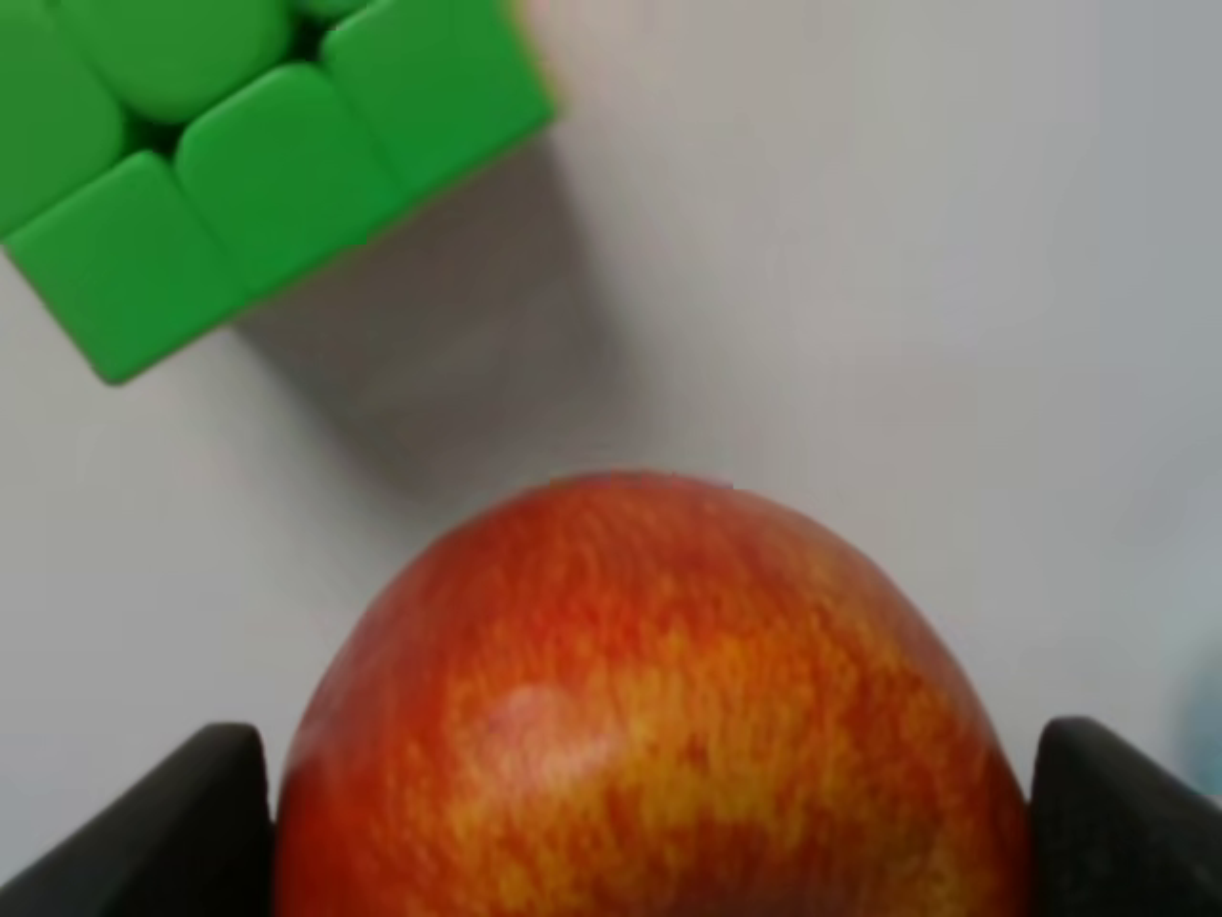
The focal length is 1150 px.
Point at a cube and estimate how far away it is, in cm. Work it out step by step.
Position in the image: (125, 266)
Opposite edges: (56, 318), (201, 223)
Size in pixels = √((201 - 56)² + (318 - 223)²) = 173 px
Real size ≈ 1.7 cm
Distance from the camera = focal length × real size / size in pixels = 1150 × 1.7 / 173 = 11.3 cm
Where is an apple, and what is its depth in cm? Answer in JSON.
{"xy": [638, 698], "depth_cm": 8.9}
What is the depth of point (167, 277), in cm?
11.2
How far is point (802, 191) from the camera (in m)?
0.172
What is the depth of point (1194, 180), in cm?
17.9
